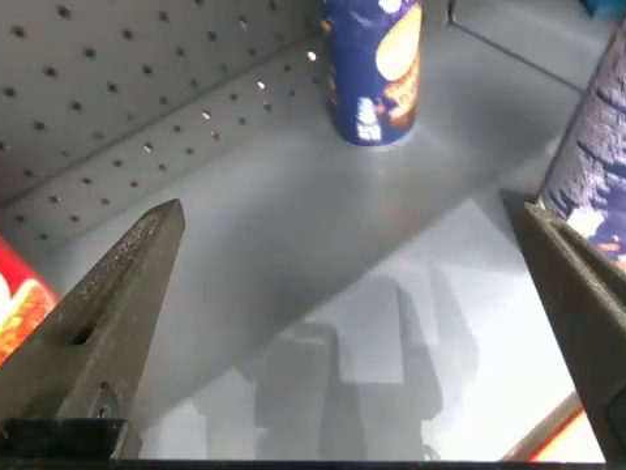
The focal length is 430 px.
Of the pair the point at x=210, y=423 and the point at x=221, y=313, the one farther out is the point at x=221, y=313.
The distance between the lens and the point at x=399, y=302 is 246 mm.
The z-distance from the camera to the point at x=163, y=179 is 322 mm.
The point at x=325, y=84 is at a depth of 358 mm.
